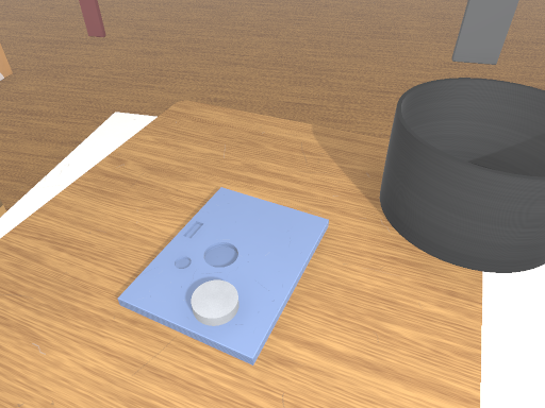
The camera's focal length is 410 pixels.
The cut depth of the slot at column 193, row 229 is 0.003 metres.
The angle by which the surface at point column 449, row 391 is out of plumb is 90 deg.
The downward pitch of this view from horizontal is 40 deg.
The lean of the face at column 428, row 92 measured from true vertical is 0 deg.
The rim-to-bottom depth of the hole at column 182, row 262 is 0.003 metres.
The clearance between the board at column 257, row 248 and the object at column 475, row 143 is 0.056 metres.
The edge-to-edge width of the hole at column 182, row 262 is 0.013 metres.
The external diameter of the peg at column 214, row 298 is 0.033 metres.
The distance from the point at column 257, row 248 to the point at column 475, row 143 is 0.263 metres.
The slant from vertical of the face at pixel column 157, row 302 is 90 deg.
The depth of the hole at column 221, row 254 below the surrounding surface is 0.005 metres.
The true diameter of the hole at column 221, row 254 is 0.028 metres.
